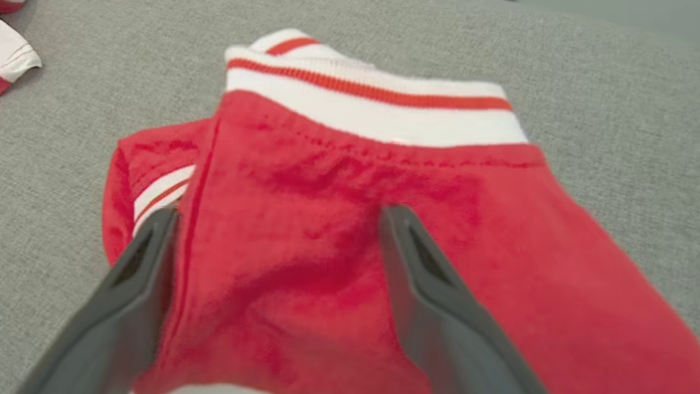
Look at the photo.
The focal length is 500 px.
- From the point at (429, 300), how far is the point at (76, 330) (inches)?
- about 2.2 in
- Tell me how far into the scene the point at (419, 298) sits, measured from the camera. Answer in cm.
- about 8.7 cm
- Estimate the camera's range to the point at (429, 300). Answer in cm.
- about 8.7 cm
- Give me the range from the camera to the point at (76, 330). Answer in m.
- about 0.071 m
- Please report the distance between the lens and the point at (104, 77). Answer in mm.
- about 284 mm
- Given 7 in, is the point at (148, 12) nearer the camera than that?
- no
